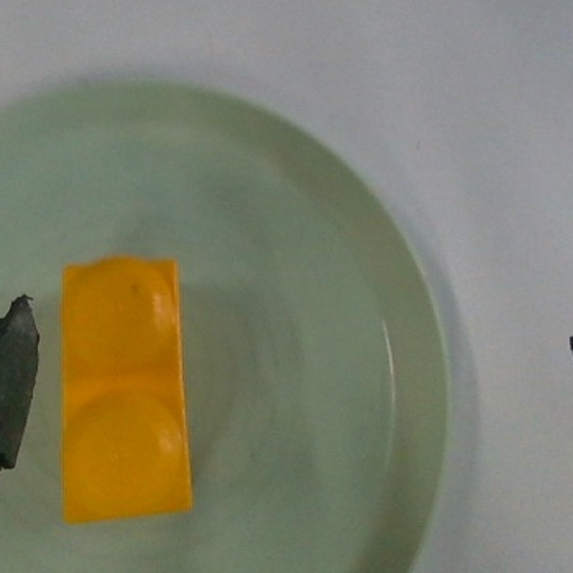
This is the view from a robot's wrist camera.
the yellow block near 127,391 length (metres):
0.056
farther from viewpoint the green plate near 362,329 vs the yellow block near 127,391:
green plate
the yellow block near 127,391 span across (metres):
0.028
